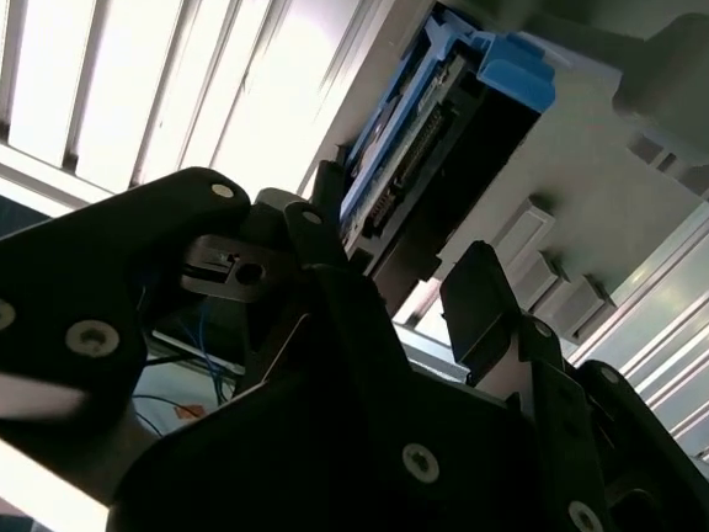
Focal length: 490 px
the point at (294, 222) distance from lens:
0.110 m
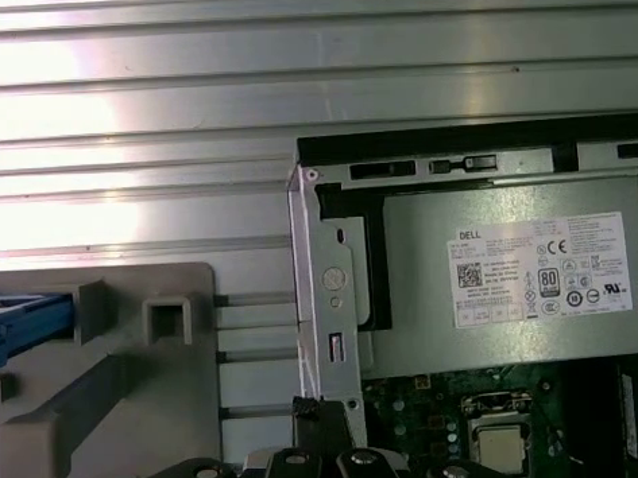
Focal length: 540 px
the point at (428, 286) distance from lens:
0.228 m
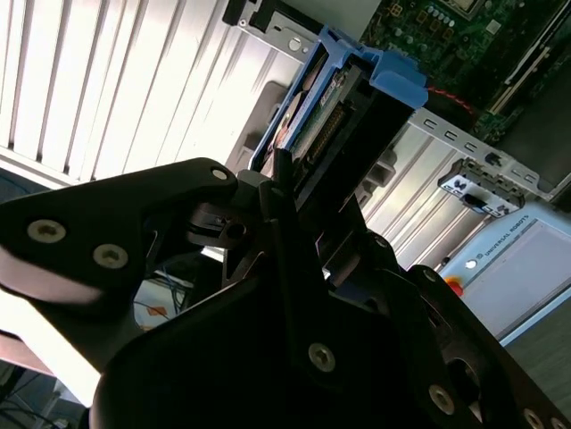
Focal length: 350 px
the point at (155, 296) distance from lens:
1.584 m
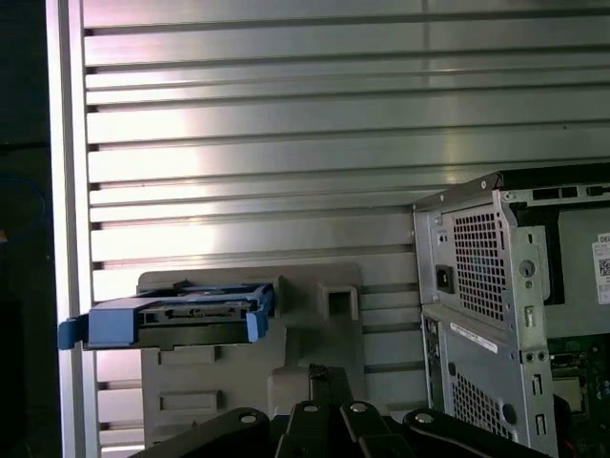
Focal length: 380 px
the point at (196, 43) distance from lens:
0.383 m
